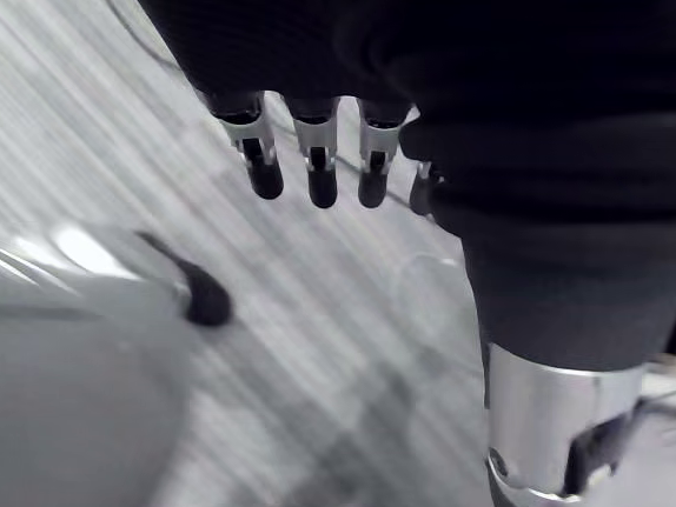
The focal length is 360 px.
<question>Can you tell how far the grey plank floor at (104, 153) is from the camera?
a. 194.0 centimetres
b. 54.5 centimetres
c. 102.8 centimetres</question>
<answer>b</answer>
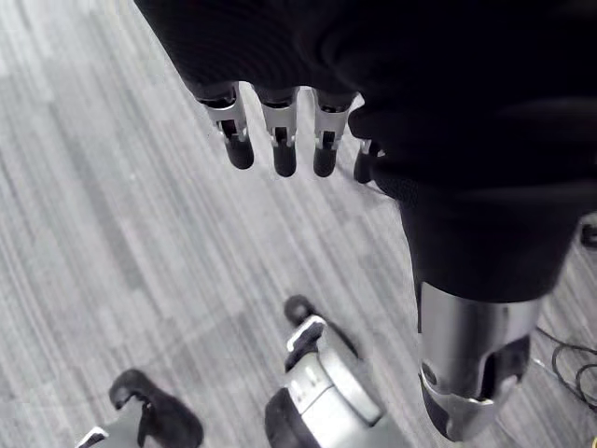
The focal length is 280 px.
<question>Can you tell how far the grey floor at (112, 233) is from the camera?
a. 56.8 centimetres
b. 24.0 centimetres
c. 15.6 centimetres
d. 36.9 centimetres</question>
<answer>a</answer>
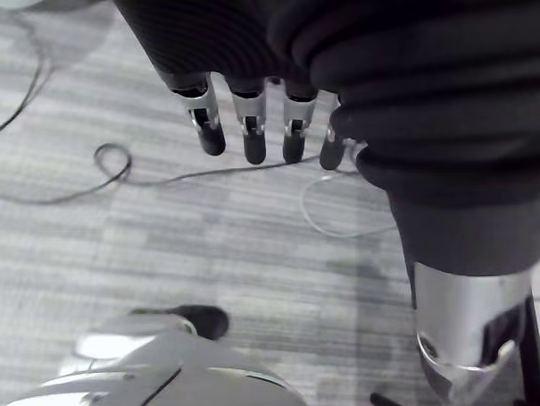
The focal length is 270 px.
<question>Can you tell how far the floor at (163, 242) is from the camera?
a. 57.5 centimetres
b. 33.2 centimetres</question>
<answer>a</answer>
